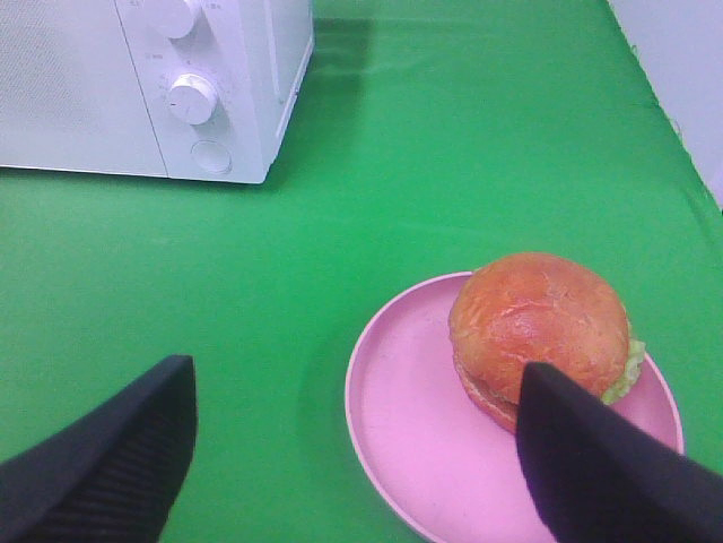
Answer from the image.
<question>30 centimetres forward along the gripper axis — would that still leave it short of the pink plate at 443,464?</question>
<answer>No.</answer>
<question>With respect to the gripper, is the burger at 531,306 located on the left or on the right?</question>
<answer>The burger at 531,306? right.</answer>
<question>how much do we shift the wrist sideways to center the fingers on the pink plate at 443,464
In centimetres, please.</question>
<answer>I'd say 5.6 centimetres right.</answer>
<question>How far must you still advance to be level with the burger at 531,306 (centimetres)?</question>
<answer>Roughly 18.9 centimetres.</answer>
